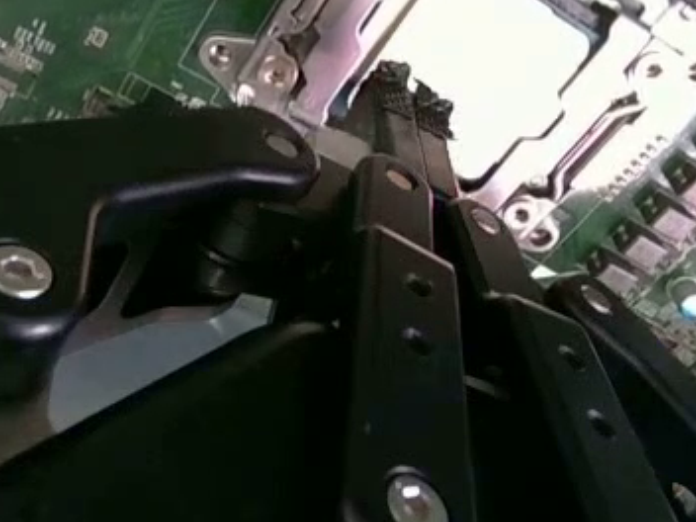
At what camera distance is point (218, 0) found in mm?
166

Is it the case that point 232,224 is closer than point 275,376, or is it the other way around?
point 275,376

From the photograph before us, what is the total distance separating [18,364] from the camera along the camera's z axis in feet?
0.229

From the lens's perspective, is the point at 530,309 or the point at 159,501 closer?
the point at 159,501

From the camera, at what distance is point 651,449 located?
0.102 m

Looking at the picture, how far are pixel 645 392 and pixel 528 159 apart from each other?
89mm

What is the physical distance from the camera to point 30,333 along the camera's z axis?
2.69 inches

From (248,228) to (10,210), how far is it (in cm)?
3.6

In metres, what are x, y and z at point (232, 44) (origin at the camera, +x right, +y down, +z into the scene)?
(-0.026, -0.048, 0.171)

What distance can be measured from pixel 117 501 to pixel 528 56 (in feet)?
0.440

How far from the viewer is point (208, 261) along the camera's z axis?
4.26 inches

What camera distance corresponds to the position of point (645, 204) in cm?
19.9

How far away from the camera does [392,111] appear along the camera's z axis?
14.4 centimetres

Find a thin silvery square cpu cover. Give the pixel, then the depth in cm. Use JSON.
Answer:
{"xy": [319, 4], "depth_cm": 16.1}

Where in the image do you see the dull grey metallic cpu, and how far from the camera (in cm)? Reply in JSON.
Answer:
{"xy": [495, 54], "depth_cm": 16.6}

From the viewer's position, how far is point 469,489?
69 mm

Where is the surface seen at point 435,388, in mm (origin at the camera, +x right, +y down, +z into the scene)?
(9, 12, 79)

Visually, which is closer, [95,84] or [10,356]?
[10,356]

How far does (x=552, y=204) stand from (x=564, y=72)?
37 mm
